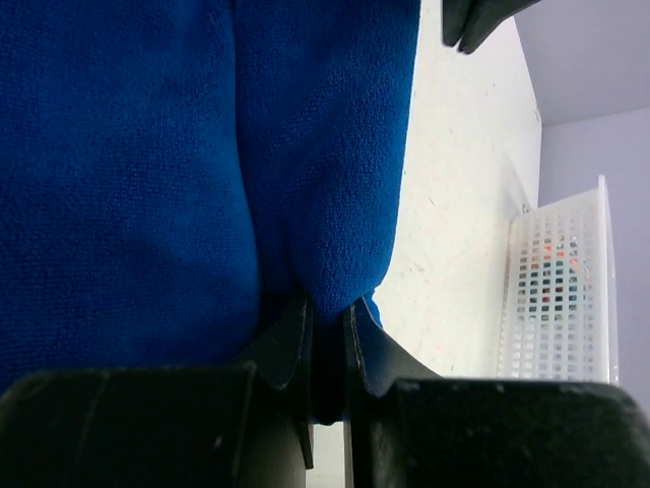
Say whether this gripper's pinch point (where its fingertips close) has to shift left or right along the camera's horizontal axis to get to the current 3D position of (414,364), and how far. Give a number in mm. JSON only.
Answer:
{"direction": "right", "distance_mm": 17}

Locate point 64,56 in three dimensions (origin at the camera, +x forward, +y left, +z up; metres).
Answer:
(0.104, 0.071, 0.051)

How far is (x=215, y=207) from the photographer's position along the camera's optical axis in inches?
5.19

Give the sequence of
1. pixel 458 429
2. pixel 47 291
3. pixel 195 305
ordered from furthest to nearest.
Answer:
pixel 195 305 → pixel 47 291 → pixel 458 429

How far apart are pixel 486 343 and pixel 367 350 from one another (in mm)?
377

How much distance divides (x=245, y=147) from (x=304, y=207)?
0.116ft

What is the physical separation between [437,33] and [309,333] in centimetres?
33.4

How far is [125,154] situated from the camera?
11.3cm

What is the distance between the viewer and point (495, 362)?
443 millimetres

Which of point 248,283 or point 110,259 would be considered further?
point 248,283

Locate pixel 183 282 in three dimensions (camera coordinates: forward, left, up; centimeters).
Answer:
(12.3, 4.6, -1.0)

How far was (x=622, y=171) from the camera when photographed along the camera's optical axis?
2.257ft

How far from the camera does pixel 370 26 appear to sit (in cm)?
13.4

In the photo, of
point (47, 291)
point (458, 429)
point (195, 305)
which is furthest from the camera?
point (195, 305)

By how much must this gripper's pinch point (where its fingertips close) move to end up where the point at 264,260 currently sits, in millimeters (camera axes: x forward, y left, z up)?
(-7, 23, 14)

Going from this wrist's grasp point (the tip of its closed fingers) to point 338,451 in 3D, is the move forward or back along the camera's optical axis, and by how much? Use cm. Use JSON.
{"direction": "forward", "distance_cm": 5.8}

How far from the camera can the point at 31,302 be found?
9.7 cm

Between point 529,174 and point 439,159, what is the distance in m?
0.381

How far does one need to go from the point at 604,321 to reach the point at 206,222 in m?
0.403

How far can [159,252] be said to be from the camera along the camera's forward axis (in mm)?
118

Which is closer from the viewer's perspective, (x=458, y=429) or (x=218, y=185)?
(x=458, y=429)

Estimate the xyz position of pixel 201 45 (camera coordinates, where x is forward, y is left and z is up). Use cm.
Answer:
(13.4, 4.5, 6.9)

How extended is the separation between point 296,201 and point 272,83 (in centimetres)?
4.6

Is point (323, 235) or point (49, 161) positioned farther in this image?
point (323, 235)

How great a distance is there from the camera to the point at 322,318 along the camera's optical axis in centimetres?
12.5

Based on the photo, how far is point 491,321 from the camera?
436mm

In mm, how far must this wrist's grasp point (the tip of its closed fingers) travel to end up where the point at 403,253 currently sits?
137
